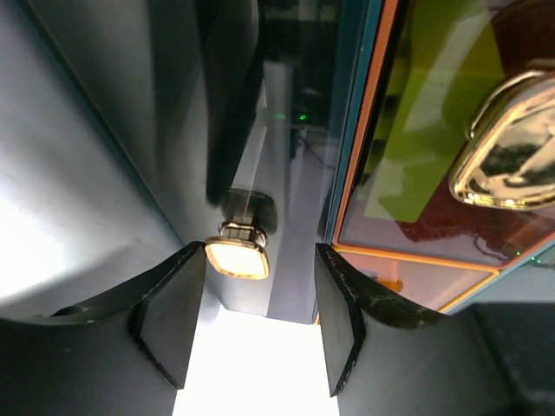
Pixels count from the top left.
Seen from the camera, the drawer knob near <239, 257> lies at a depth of 14 centimetres.
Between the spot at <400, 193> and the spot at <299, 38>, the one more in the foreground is the spot at <299, 38>.
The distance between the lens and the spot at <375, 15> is 6 centimetres.
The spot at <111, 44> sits 8 centimetres from the camera.
